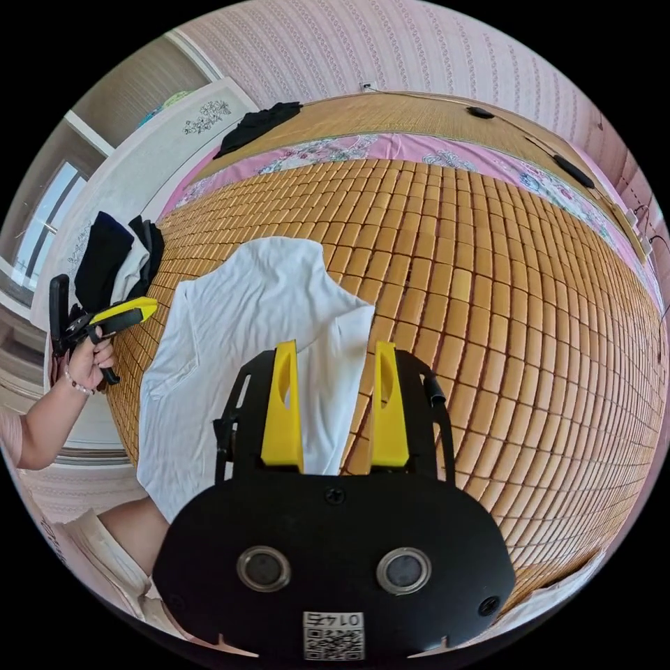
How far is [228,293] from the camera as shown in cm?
27.5

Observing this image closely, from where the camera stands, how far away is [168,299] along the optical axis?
0.35 meters

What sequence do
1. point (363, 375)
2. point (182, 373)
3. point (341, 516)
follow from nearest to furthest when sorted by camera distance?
point (341, 516) < point (363, 375) < point (182, 373)

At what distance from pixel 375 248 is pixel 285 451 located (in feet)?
0.77

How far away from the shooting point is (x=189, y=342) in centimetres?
28.2

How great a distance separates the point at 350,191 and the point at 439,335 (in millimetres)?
270

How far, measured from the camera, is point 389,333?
194mm

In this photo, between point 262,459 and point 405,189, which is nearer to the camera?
point 262,459

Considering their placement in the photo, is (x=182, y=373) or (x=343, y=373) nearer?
(x=343, y=373)

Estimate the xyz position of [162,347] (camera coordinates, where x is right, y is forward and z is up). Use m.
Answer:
(-0.342, 0.300, -0.010)

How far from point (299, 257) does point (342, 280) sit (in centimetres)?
7.0

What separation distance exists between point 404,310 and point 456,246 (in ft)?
0.37

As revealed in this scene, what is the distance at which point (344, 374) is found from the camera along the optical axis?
193 millimetres

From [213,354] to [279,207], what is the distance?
288mm

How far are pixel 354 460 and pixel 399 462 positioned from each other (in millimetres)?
142

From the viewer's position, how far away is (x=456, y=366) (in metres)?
0.17

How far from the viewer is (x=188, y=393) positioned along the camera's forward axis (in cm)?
25.3

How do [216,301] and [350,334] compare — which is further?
[216,301]

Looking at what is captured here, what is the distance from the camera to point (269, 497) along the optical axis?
4.2 cm

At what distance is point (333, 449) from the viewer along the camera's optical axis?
179 millimetres

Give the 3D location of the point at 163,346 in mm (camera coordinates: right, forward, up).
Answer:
(-337, 299, -8)

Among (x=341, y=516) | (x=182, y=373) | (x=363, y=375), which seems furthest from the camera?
(x=182, y=373)

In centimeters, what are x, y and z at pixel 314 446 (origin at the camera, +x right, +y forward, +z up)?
(-2.0, 18.5, -10.8)
